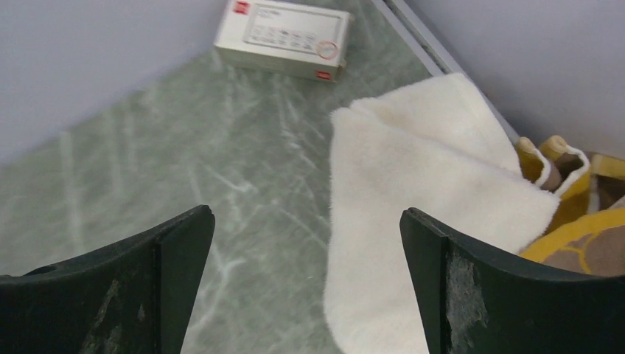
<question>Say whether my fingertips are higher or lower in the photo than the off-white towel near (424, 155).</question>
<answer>The fingertips are lower in the photo.</answer>
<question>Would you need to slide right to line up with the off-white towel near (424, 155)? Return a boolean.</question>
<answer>True</answer>
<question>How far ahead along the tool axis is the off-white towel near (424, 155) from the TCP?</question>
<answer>7.1 cm from the fingertips.</answer>
